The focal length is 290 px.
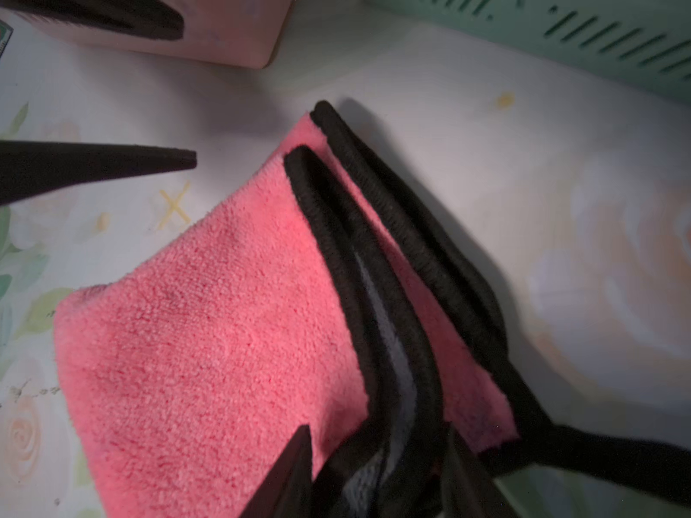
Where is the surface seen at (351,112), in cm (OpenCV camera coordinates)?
(0.4, -6.6, 14.3)

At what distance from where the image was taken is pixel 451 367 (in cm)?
9.3

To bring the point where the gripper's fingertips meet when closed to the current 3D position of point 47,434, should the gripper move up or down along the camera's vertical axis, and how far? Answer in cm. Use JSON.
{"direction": "down", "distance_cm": 4.9}

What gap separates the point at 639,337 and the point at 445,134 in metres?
0.096

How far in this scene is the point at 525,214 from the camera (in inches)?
4.13

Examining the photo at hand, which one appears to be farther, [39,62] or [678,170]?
[39,62]

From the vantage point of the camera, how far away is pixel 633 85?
3.73 inches

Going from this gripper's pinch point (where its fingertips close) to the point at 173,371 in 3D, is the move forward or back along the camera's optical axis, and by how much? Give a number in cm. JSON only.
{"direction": "forward", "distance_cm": 2.0}

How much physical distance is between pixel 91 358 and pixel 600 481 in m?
0.184

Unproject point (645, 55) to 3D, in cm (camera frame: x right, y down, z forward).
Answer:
(9.2, -5.9, 8.4)

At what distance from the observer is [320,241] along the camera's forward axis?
0.109 m

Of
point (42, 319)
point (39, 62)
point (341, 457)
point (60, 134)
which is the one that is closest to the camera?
point (341, 457)

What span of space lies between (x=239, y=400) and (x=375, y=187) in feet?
0.287

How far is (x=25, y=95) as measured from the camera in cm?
27.4

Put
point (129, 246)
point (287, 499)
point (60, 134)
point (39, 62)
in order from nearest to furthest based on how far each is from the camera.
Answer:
point (287, 499)
point (129, 246)
point (60, 134)
point (39, 62)

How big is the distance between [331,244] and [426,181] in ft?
0.162

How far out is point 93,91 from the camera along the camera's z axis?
23.4cm

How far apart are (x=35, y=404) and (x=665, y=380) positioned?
1.070ft

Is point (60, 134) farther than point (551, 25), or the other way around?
point (60, 134)

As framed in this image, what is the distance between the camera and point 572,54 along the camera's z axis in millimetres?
99

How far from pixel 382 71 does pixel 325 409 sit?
139 mm

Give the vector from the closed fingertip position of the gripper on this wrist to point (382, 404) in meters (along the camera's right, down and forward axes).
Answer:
(0.005, -0.009, 0.000)

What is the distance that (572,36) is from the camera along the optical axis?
95 millimetres

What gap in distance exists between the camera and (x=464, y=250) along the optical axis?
11.1 cm

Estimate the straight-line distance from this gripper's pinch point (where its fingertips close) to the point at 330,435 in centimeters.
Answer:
1.3

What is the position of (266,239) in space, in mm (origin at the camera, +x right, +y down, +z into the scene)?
(-31, -7, 120)

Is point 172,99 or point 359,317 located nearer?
point 359,317
